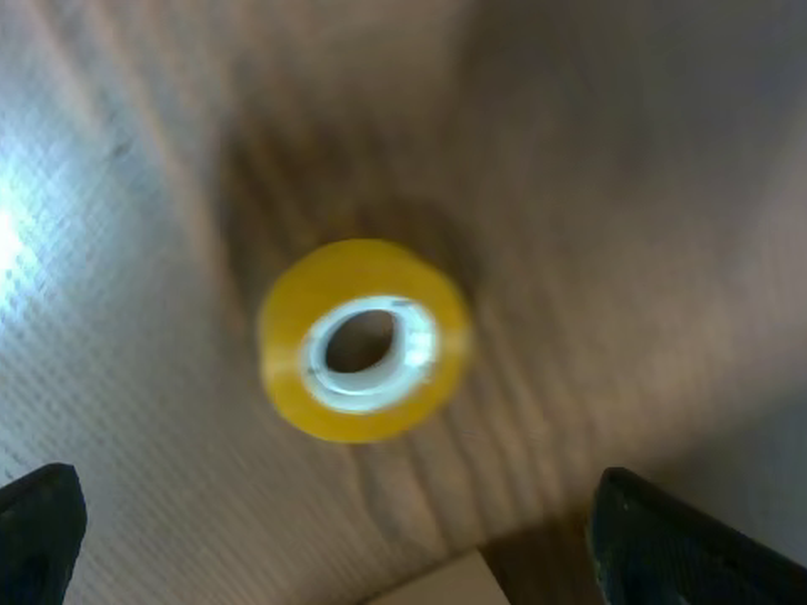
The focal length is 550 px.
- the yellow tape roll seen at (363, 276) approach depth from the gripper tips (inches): 2.2
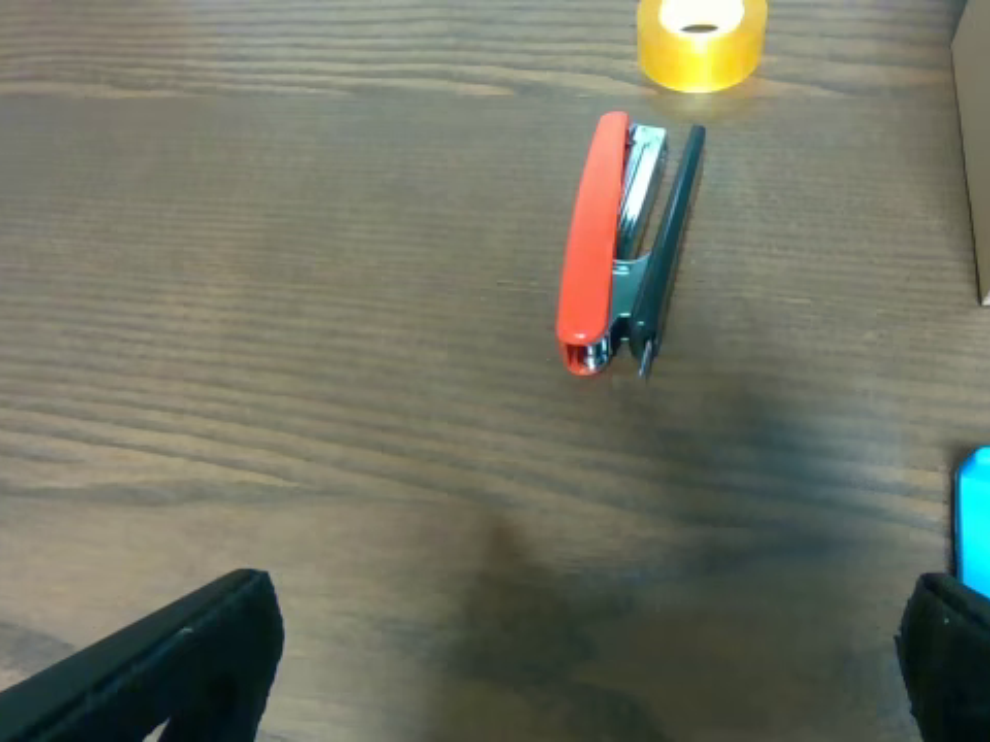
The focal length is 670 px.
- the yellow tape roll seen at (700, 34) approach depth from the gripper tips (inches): 8.4
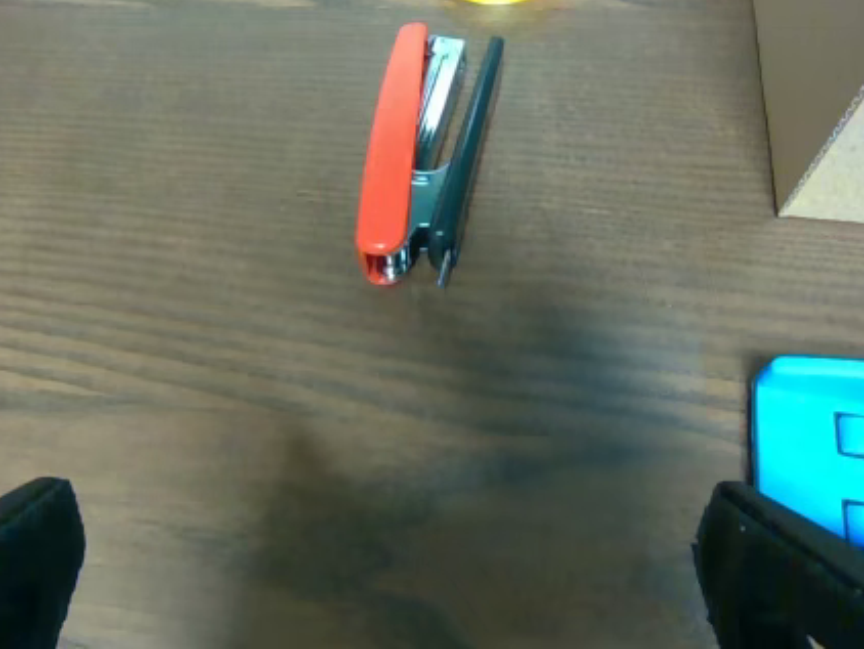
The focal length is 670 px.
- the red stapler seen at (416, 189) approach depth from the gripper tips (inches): 5.0
